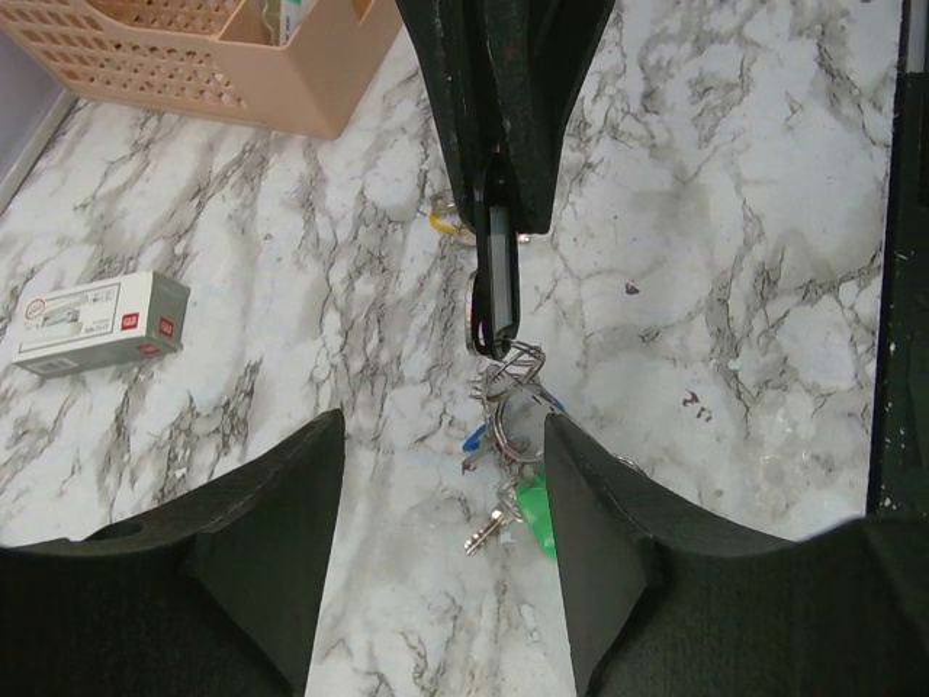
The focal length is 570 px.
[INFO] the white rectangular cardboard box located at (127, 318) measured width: 6.0 cm.
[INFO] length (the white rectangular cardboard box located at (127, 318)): 11.8 cm.
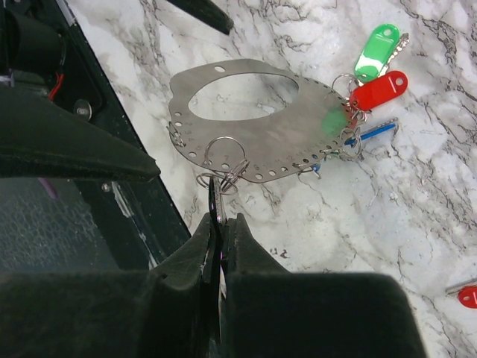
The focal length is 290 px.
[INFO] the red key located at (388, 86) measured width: 2.0 cm.
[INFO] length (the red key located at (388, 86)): 5.0 cm.
